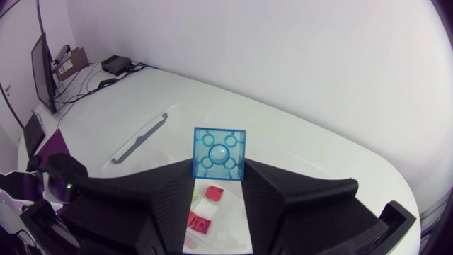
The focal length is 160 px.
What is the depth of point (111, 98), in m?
0.580
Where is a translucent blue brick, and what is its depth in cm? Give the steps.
Pixel: (220, 155)
Endpoints: (193, 152), (244, 155)
Size in the image = √((244 - 193)² + (155 - 152)²) = 51 px
Actual size ≈ 3.1 cm
Distance = focal length · actual size / size in the image = 160 · 3.1 / 51 = 9.7 cm
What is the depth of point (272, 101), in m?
0.534
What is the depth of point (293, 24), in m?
0.330
